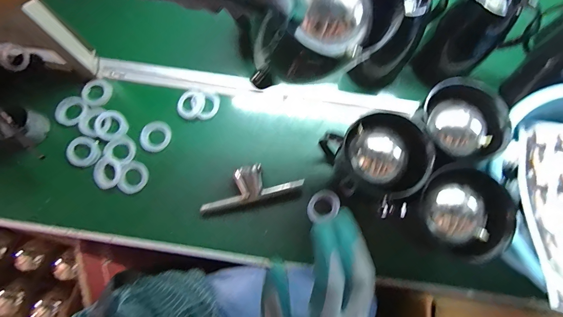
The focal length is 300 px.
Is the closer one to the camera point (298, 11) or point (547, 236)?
point (298, 11)

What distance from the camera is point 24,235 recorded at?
0.791m

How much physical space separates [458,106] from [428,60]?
0.213 metres

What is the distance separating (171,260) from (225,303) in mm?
196

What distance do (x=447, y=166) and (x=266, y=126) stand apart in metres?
0.359

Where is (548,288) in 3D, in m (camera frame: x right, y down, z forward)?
(0.387, 0.188, 0.428)

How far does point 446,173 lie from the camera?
41.8 centimetres

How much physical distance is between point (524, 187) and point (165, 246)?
666mm

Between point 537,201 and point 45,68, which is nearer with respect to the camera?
point 537,201

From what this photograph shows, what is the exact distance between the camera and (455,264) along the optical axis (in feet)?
1.892

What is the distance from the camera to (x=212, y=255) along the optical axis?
1.818ft

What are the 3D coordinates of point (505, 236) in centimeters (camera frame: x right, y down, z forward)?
(30.3, 10.5, 40.0)

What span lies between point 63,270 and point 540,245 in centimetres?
104.2

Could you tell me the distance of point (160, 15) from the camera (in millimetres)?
656

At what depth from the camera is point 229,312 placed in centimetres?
48.3

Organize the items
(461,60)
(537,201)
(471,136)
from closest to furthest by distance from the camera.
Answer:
(471,136)
(537,201)
(461,60)

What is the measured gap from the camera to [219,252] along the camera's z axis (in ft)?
1.830

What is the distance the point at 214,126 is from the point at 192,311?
35.4 cm

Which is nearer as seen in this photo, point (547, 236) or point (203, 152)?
point (547, 236)

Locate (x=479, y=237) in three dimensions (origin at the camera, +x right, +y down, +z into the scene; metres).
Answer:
(0.282, 0.112, 0.421)

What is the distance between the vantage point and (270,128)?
2.113 ft

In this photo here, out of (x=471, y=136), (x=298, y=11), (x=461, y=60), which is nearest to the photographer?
(x=298, y=11)

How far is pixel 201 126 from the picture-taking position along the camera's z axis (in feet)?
2.078
